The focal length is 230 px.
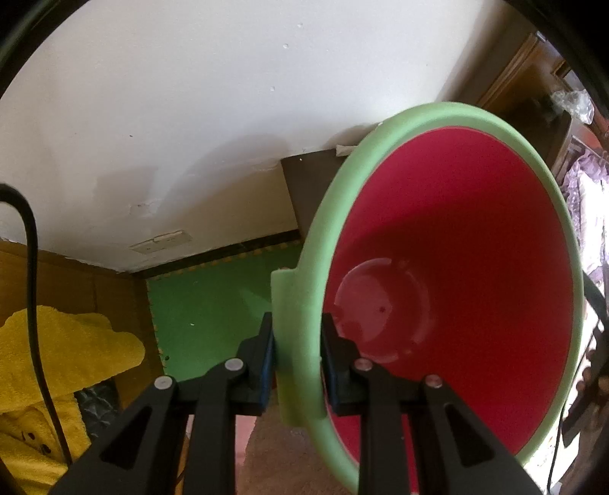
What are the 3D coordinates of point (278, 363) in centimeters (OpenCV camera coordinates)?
(-0.8, 4.5, 9.6)

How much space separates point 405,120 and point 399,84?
0.241 m

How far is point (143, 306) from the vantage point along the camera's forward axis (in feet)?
2.319

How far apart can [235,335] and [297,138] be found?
66.3 cm

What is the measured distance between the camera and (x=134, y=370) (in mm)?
538

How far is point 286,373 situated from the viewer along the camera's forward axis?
0.093 meters

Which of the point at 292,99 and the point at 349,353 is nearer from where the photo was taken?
the point at 349,353

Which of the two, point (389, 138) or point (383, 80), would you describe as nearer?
point (389, 138)

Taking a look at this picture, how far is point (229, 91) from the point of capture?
20.4 centimetres

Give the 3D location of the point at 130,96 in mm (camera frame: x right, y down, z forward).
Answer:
(-172, -169, 154)

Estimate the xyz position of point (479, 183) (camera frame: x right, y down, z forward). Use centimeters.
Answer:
(14.5, -6.0, 13.8)

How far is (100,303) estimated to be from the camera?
477mm

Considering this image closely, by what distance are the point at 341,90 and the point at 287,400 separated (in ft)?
1.037

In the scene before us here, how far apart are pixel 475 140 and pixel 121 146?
0.359 metres

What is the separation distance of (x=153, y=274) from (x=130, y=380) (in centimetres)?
39.8

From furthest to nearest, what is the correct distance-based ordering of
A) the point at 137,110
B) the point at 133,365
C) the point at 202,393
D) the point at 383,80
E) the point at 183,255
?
the point at 183,255, the point at 133,365, the point at 383,80, the point at 137,110, the point at 202,393

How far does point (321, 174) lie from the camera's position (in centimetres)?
35.8

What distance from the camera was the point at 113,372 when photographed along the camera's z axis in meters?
0.304

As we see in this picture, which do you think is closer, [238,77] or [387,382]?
[387,382]

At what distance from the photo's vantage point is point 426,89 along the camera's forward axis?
0.237 metres

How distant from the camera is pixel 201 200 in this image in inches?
16.06

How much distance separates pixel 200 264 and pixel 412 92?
790 millimetres

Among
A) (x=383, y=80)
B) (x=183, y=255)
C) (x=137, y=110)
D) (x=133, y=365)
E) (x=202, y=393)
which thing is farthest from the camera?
(x=183, y=255)
